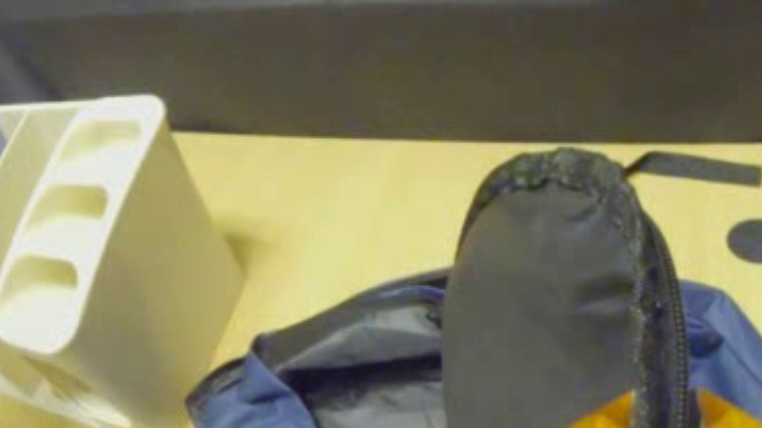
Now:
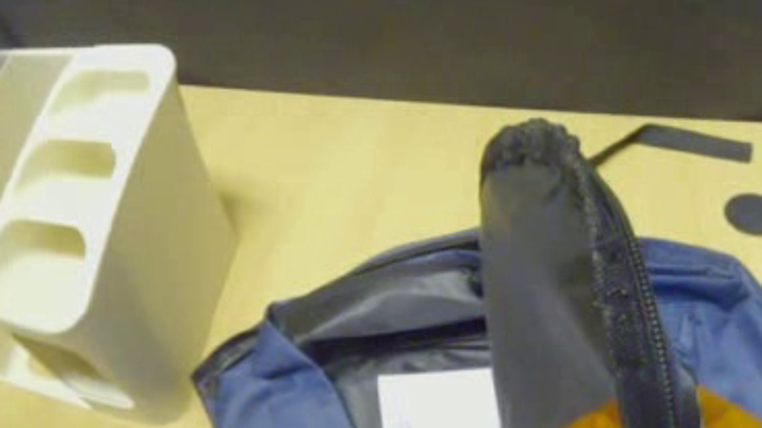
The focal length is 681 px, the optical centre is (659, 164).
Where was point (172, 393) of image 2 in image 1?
[170, 415]
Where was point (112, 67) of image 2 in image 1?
[111, 117]
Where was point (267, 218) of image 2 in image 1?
[274, 255]
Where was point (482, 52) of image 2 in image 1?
[473, 88]
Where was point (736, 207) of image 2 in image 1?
[739, 235]
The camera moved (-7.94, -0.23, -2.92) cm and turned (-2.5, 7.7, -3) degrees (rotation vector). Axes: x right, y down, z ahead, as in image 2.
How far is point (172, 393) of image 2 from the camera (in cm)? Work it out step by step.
Match in image 1: (170, 415)
Lens distortion: too large to triangulate
Depth ≈ 35.5 cm
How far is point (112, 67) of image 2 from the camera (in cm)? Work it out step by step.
Match in image 1: (111, 117)
Lens distortion: too large to triangulate
Depth ≈ 37.1 cm
